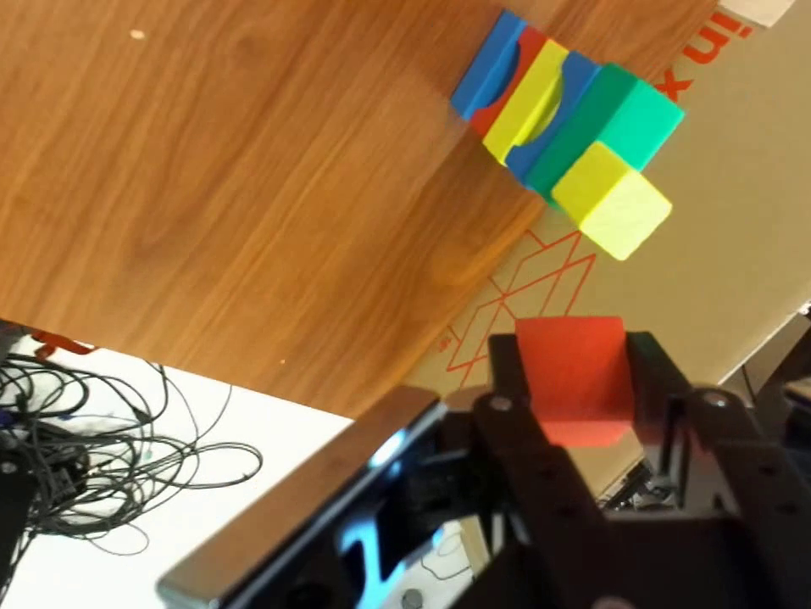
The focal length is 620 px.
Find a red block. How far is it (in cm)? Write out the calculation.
Location: (576, 373)
Edge pixels: (568, 317), (584, 447)
Apparent size = √((584 − 568)² + (447 − 317)²) = 131 px
Physical size ≈ 3.5 cm
Distance from the camera = focal length × physical size / apparent size = 620 × 3.5 / 131 = 16.6 cm
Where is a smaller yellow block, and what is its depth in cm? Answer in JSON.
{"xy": [609, 203], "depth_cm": 23.9}
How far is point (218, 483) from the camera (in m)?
1.562
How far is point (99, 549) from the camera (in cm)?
155.9
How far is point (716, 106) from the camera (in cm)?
40.4
